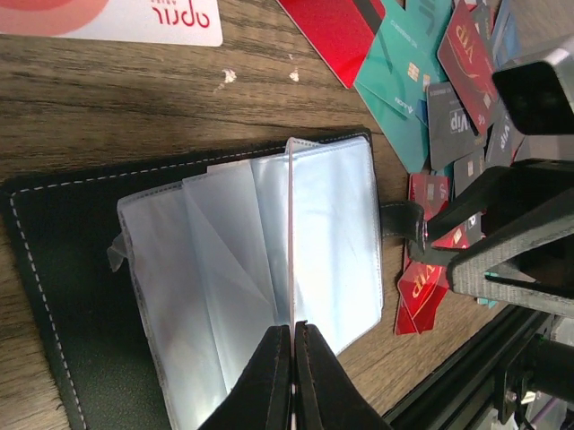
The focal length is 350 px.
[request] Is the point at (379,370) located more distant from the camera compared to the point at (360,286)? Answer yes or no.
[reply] Yes.
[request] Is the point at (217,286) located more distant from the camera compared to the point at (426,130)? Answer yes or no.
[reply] No.
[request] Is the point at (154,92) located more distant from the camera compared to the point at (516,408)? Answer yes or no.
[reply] No.
